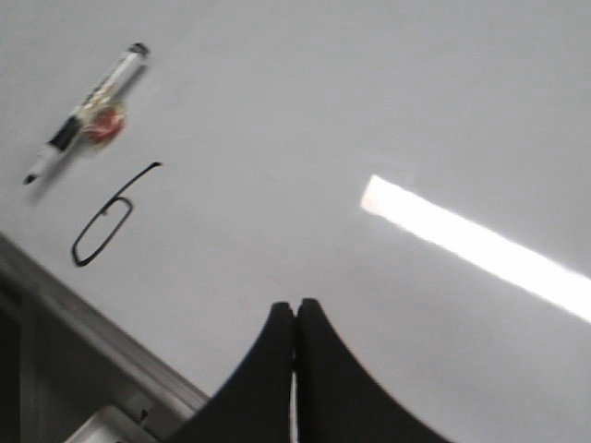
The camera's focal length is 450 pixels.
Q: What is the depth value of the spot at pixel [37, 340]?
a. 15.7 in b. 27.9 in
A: a.
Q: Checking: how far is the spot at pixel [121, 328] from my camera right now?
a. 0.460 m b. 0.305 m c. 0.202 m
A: b.
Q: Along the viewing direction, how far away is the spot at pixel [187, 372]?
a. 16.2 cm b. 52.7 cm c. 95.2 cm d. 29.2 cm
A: d.
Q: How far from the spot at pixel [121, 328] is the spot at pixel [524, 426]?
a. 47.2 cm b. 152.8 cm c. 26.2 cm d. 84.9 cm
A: c.
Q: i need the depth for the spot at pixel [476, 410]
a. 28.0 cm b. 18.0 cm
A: a.
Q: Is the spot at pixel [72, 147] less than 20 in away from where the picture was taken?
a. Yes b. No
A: a.
